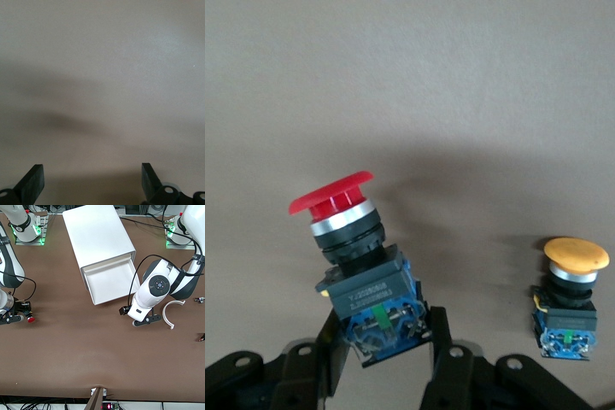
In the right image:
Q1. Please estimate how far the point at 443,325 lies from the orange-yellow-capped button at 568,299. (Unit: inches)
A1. 4.7 inches

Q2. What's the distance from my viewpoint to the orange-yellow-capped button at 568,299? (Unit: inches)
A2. 8.5 inches

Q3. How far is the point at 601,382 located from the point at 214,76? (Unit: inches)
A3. 14.7 inches

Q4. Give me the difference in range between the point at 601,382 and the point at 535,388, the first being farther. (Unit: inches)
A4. 6.4 inches

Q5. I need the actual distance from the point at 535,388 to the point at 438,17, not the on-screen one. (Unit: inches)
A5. 8.2 inches

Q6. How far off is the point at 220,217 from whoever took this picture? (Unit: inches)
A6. 10.4 inches

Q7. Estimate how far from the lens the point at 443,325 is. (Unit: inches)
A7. 5.4 inches

